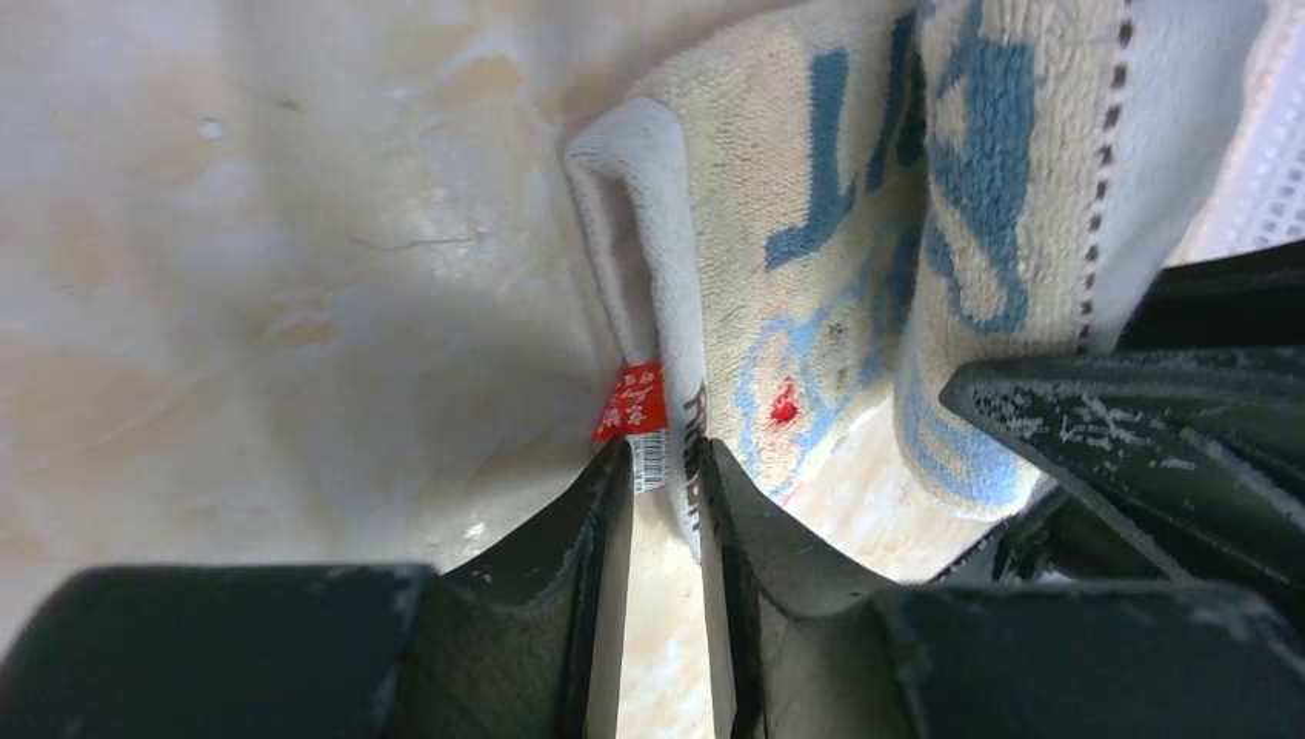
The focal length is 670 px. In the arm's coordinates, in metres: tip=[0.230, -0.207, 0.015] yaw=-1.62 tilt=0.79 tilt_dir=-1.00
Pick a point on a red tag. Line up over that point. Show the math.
Red tag: pixel (636, 404)
Where the gripper would land: (663, 455)
Error right in the image ≈ -0.007 m
Error up in the image ≈ 0.016 m
Image right, in the arm's axes = (cos(yaw), sin(yaw)) = (cos(-1.62), sin(-1.62)) = (-0.049, -0.999)
Image up, in the arm's axes = (-sin(yaw), cos(yaw)) = (0.999, -0.049)
Move = error right · image right + error up · image up = -0.007 · (-0.049, -0.999) + 0.016 · (0.999, -0.049) = (0.016, 0.006) m
Goal = tip + move = (0.230, -0.207) + (0.016, 0.006) = (0.246, -0.201) m
Length of the move = √(0.016² + 0.006²) = 0.017 m
Lined up to begin with (within 0.02 m)? 0.017 < 0.02, so yes
